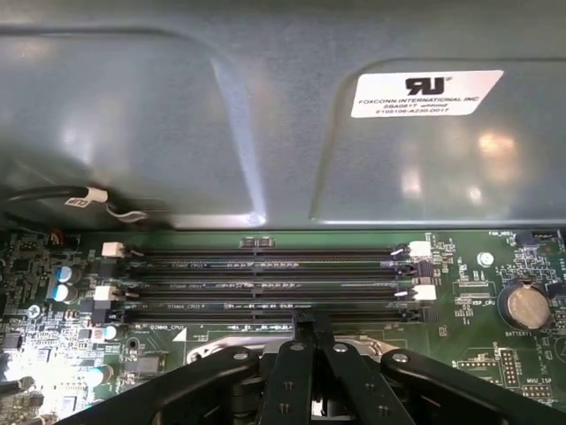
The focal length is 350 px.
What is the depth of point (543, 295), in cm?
16.8
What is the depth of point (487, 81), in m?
0.074
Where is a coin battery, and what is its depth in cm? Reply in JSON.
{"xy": [523, 304], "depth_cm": 16.7}
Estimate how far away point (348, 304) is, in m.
0.172
